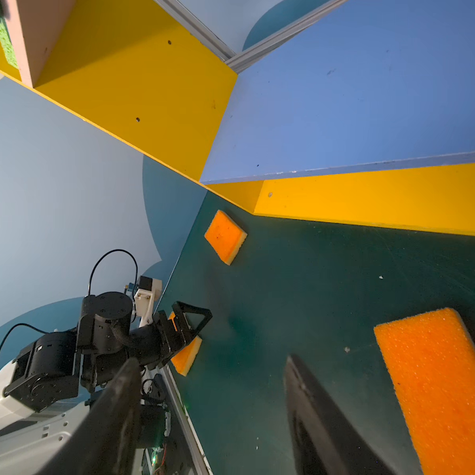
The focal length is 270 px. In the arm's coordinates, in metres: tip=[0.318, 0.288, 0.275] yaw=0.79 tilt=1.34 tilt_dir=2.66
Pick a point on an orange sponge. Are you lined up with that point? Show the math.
Orange sponge: pixel (467, 439)
Spot straight below the gripper: (448, 420)
Gap right in the picture ≈ 0.006 m
Gap up in the picture ≈ -0.011 m
Picture right, in the arm's axes = (cos(yaw), sin(yaw)) = (cos(0.79), sin(0.79)) = (0.704, 0.710)
Picture up, in the arm's axes = (-sin(yaw), cos(yaw)) = (-0.710, 0.704)
Move = gap right × picture right + gap up × picture up = 0.006 × (0.704, 0.710) + (-0.011) × (-0.710, 0.704) = (0.012, -0.003) m
Target = tip + move = (0.318, 0.288) + (0.012, -0.003) = (0.330, 0.285) m
Length of the move = √(0.012² + (-0.003)²) = 0.012 m
Lined up (within 0.02 m)? 0.012 < 0.02, so yes
